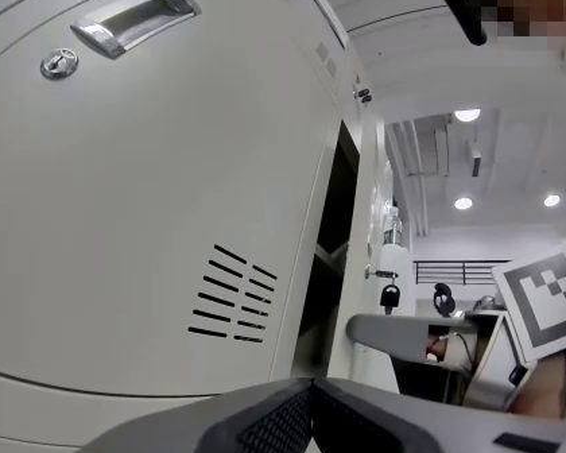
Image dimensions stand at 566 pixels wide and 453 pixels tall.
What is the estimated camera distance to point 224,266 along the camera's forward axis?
0.139 metres

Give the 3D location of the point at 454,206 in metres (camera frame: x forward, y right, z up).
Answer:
(4.780, 4.893, 0.817)

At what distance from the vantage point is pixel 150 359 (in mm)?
89

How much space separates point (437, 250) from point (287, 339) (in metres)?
7.131

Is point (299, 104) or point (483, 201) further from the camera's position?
point (483, 201)

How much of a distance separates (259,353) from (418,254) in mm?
7204

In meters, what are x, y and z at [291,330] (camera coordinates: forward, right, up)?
(0.182, 0.007, -0.102)

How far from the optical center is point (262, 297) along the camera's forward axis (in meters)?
0.161

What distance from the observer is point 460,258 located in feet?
15.582

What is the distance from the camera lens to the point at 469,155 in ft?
11.729

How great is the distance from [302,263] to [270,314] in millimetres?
68

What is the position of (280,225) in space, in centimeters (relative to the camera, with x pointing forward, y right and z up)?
(19.3, -0.2, 0.1)

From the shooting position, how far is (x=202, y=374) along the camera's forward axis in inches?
4.24

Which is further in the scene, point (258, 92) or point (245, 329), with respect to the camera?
point (258, 92)

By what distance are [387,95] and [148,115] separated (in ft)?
5.961

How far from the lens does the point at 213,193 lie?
0.143 metres

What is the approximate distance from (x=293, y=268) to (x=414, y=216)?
6617mm

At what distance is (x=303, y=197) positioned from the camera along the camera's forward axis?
0.229m

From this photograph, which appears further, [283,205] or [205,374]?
[283,205]

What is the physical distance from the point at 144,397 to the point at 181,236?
9.6cm

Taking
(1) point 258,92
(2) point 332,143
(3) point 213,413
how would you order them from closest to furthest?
(3) point 213,413 < (1) point 258,92 < (2) point 332,143

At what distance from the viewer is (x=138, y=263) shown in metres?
0.098

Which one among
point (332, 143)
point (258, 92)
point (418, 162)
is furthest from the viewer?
point (418, 162)
